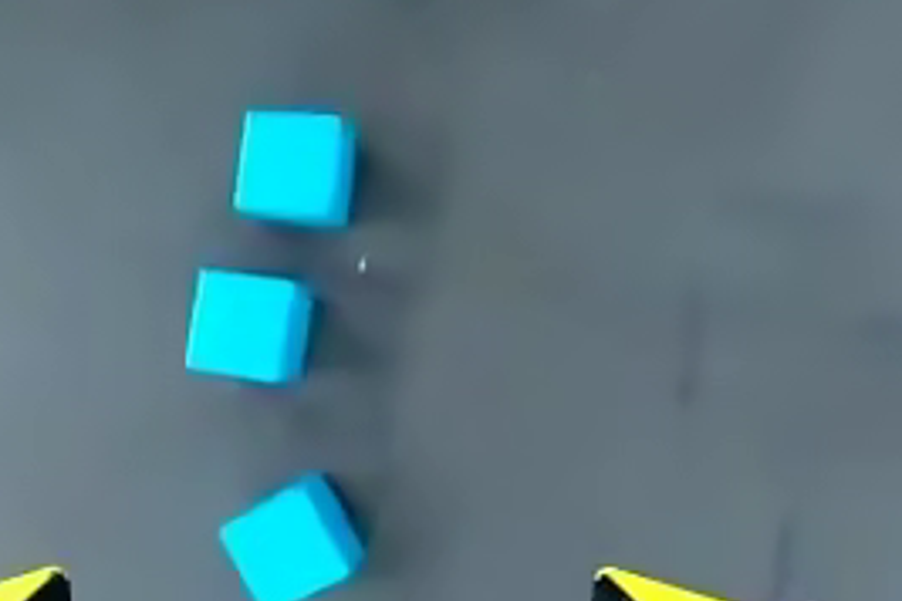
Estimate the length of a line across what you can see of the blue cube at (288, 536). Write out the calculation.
True size ≈ 3.2 cm
Opposite edges: (267, 497), (319, 592)
Apparent size = √((319 − 267)² + (592 − 497)²) = 108 px
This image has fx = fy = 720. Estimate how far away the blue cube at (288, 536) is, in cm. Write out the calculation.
Depth = focal length × true size / apparent size = 720 × 3.2 / 108 = 21.3 cm
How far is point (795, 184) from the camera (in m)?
0.208
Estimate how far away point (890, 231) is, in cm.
20.1
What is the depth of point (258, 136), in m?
0.206
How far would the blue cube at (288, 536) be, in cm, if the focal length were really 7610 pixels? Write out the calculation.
Depth = focal length × true size / apparent size = 7610 × 3.2 / 108 = 225.5 cm
